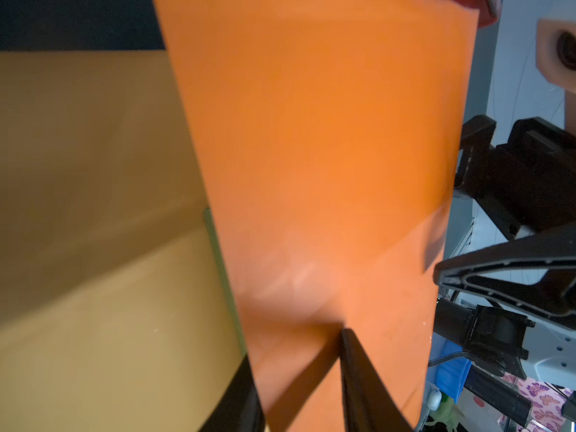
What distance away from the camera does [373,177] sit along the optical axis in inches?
2.77

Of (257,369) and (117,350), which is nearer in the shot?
(257,369)

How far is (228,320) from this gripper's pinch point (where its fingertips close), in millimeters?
66

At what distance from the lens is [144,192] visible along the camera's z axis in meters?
0.104

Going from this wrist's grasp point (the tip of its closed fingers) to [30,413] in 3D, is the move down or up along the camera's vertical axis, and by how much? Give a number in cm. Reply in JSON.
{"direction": "down", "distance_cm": 1.9}

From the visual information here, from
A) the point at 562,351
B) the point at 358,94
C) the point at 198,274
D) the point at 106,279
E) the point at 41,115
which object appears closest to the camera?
the point at 358,94

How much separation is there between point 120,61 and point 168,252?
0.072 m

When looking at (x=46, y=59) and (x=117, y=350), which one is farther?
(x=117, y=350)

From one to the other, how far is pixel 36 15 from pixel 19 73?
0.017 metres

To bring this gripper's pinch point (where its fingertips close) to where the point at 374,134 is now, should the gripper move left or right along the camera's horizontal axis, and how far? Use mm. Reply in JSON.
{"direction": "right", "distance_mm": 17}

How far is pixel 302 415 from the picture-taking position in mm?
92

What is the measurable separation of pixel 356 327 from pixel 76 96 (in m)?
0.130

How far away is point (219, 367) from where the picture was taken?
0.492ft

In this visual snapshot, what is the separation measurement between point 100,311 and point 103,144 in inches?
2.44

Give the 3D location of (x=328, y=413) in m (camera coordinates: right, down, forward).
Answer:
(0.018, 0.079, 0.103)

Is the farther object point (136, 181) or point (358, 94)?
point (136, 181)

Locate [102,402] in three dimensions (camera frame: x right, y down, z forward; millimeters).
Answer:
(-80, 76, 112)

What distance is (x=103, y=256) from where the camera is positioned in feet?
0.328

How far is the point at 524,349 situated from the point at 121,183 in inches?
20.51

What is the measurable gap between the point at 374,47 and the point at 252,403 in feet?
0.306

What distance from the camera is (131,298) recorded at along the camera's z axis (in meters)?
0.110

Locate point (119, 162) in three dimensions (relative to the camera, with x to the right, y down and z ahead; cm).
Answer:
(-6.3, -1.9, 9.6)

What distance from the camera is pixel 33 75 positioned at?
0.078 metres

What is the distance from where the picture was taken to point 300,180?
0.057 metres

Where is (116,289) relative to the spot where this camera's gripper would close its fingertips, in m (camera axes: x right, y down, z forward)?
(-0.077, -0.020, 0.009)

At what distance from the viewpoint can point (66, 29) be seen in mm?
80

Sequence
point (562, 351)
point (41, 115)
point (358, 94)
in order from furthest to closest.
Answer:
point (562, 351)
point (41, 115)
point (358, 94)
